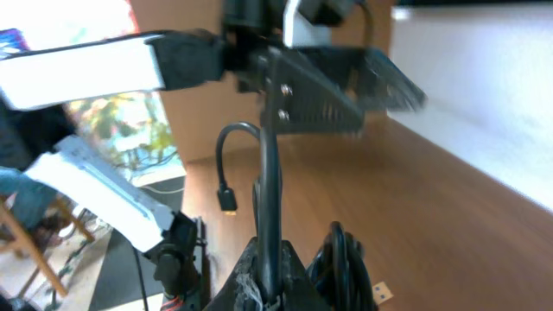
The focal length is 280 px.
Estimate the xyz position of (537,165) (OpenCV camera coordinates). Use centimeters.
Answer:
(57.0, 2.4, 60.1)

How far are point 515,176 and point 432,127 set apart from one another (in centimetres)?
28.4

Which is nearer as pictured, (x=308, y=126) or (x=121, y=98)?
(x=308, y=126)

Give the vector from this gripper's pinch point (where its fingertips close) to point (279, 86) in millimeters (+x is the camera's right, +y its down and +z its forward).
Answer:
(4, -87, 122)

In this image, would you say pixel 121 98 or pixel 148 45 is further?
pixel 121 98

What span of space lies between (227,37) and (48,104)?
0.723 feet

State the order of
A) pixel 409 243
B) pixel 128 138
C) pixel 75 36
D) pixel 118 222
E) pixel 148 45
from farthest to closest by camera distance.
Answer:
pixel 128 138
pixel 75 36
pixel 409 243
pixel 118 222
pixel 148 45

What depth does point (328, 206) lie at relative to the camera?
705 mm

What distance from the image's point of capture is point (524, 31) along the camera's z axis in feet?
1.879

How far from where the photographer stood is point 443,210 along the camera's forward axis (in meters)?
0.641

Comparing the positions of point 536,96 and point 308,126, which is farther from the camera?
point 536,96

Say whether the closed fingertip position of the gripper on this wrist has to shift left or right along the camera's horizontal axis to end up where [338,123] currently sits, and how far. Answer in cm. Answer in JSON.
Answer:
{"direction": "right", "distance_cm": 4.6}

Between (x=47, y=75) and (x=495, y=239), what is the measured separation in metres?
0.775

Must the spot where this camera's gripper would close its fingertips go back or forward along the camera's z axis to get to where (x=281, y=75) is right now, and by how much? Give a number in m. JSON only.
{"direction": "forward", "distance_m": 0.117}

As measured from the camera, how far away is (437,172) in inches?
30.22

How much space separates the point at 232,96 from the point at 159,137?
6.378 ft

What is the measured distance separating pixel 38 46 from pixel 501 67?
2733 millimetres

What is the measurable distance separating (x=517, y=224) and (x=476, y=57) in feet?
1.320

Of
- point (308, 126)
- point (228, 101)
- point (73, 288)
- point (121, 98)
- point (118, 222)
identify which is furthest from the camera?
point (121, 98)

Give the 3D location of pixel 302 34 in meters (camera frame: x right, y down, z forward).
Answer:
(0.026, -0.107, 0.252)

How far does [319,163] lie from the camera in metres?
0.889

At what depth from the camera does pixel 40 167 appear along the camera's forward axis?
0.354m

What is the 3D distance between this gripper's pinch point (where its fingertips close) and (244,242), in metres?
0.572

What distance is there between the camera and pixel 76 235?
2065 mm

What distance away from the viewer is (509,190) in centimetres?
66.8

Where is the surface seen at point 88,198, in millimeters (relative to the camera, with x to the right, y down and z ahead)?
(-261, 62, 391)

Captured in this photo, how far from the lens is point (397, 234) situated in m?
0.598
